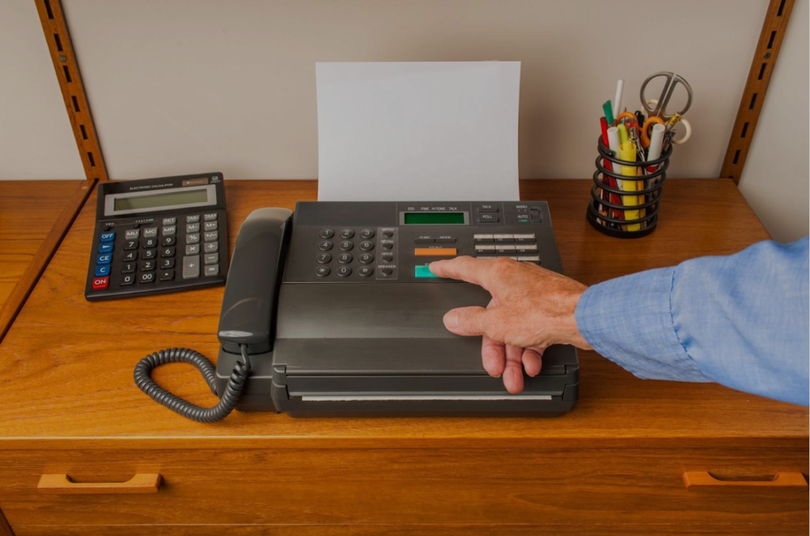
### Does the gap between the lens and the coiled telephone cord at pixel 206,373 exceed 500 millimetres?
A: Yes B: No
A

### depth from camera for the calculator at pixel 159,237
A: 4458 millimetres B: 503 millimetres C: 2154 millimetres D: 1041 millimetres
D

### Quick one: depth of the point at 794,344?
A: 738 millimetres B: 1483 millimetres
A

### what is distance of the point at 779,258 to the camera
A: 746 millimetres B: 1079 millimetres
A

